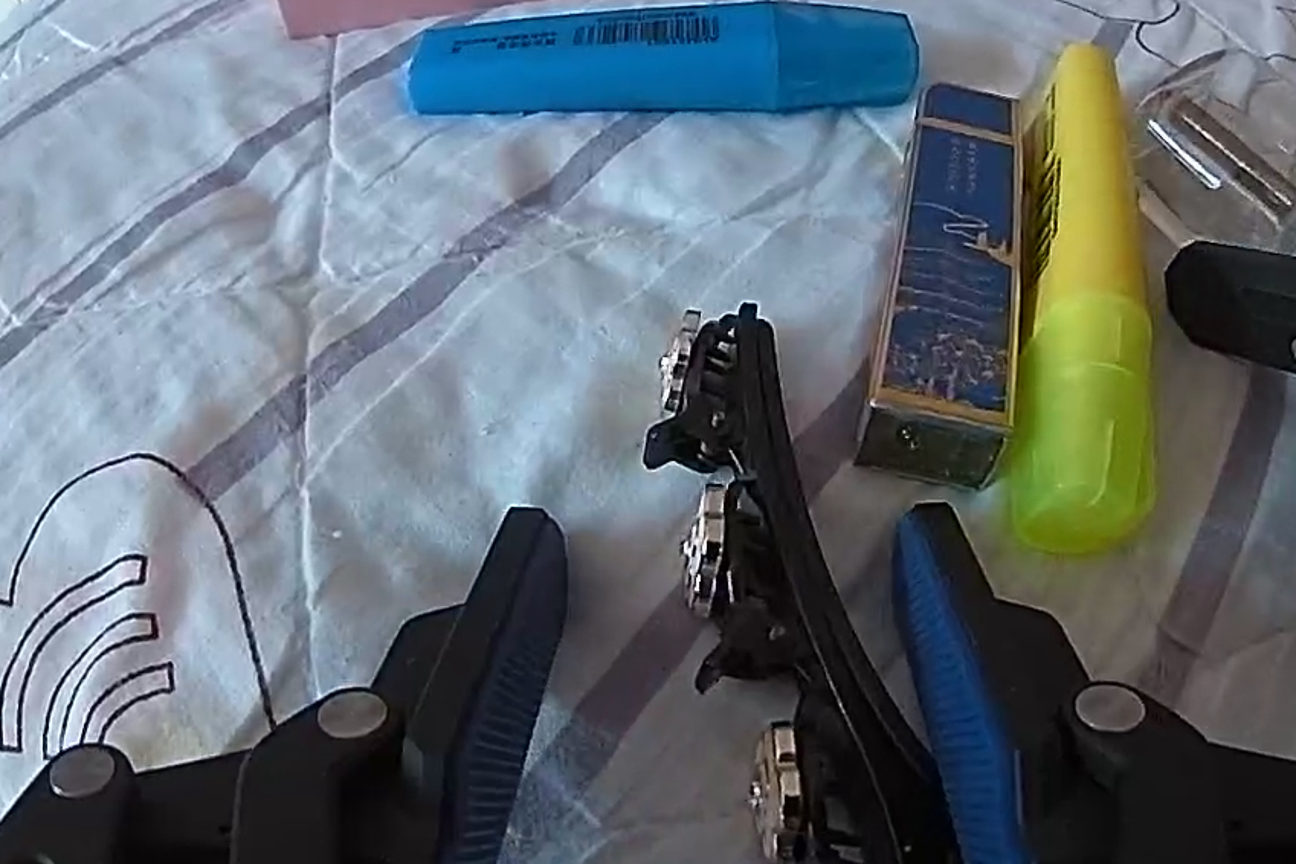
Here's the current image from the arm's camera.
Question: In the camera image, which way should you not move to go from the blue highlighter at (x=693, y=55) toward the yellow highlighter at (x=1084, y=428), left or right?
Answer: Left.

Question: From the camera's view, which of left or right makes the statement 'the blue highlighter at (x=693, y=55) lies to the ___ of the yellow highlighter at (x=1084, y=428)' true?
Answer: Left.

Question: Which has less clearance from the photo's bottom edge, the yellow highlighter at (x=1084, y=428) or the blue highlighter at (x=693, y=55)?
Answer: The yellow highlighter.

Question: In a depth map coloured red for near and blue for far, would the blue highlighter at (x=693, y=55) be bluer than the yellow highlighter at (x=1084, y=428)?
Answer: Yes.

